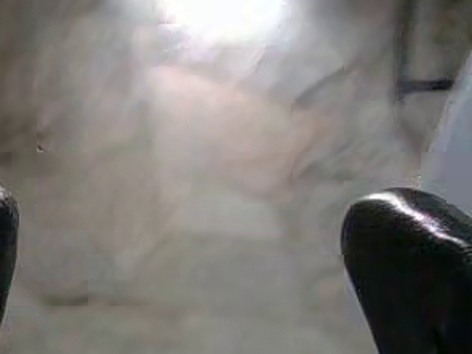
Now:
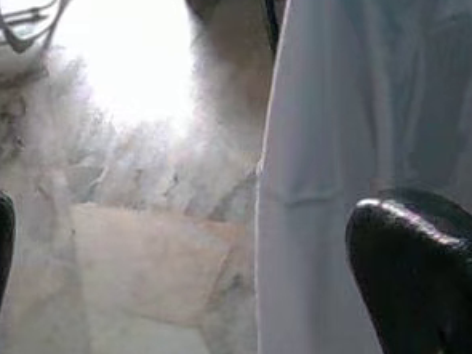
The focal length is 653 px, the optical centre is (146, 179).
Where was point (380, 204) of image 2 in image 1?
on the gripper
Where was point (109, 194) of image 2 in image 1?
[191, 62]
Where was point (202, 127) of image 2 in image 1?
[295, 16]
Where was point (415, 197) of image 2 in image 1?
on the gripper
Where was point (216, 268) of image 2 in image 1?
[294, 151]
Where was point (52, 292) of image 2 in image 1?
[124, 142]
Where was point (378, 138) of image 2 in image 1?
out of view
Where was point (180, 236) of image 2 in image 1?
[260, 114]
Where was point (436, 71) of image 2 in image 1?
out of view
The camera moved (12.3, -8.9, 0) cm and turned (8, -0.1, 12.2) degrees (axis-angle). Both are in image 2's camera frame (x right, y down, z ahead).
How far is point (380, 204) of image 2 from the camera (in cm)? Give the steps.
Same point in image 1: it moves with the camera, so can't triangulate
Depth ≈ 9.4 cm
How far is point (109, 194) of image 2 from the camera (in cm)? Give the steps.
Same point in image 1: (191, 62)
Lens distortion: small
With the camera's turn undone = (191, 62) rotated by (-8, 0.1, -12.2) degrees = (176, 147)
Parallax in x = 176 - 109 = 67 px
Pixels from centre = 176 - 146 = 30 px
Depth = (focal length · move right - pixels from centre · move ahead) / parallax = (653 · 12.3 - 30 · 0) / 67 = (8031.9 - 0) / 67 = 8031.9 / 67 = 119.9 cm
